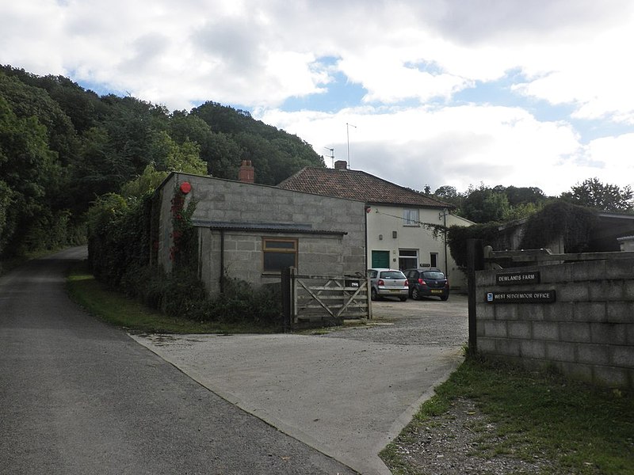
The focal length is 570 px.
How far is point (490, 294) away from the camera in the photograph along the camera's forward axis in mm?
8281

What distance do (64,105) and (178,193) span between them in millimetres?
55697

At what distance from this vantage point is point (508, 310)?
26.2 ft

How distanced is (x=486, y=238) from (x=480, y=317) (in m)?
24.9

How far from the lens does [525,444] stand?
523 centimetres

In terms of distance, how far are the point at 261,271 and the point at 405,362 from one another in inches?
338

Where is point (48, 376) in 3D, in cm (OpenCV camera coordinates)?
(-404, 209, 855)

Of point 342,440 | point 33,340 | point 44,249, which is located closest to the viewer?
point 342,440

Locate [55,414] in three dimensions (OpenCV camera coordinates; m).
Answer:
(-2.95, 2.00, 6.42)

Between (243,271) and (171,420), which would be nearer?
(171,420)

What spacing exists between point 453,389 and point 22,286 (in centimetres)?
2935

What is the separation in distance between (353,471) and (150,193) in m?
20.4

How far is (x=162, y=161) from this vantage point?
4153 centimetres

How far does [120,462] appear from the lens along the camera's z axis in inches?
194

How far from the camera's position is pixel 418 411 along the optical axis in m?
6.48

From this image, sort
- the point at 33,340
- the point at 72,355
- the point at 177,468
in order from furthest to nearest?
1. the point at 33,340
2. the point at 72,355
3. the point at 177,468

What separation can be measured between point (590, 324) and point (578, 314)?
0.20 m

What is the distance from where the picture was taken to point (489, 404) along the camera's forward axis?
6.48 meters

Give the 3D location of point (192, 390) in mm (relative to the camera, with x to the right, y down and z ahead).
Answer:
(-1746, 2159, 7988)

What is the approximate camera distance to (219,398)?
7539mm

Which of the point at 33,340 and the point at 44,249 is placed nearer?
the point at 33,340

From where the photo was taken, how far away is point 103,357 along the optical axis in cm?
1045

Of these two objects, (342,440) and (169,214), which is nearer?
(342,440)
